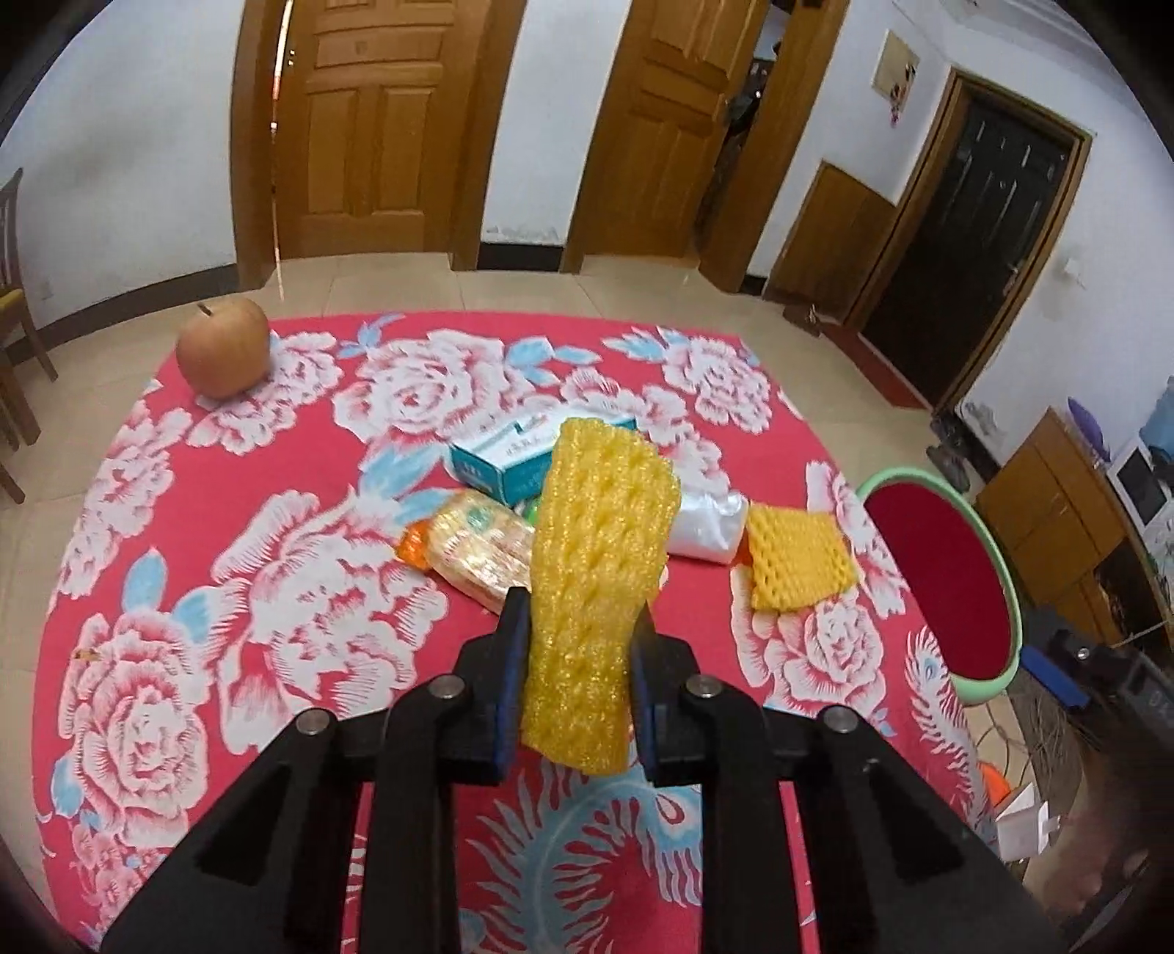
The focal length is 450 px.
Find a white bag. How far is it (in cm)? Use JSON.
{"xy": [708, 525], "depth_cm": 21.9}
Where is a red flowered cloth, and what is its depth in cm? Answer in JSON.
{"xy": [293, 587], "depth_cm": 17.2}
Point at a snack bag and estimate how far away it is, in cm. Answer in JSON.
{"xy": [478, 543], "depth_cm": 18.6}
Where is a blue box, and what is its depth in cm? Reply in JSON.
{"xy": [513, 458], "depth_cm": 20.4}
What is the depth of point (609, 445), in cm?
10.5
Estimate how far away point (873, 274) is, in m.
2.10
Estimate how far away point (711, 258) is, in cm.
212.5
